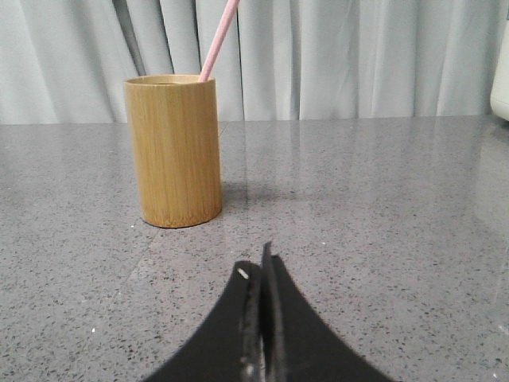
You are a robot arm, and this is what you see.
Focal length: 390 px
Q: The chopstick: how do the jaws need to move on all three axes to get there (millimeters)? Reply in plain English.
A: Go 32 millimetres left, 68 millimetres up and 244 millimetres forward.
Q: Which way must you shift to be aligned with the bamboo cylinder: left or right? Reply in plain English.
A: That's left.
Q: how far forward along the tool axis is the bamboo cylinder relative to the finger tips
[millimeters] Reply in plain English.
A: About 227 millimetres.
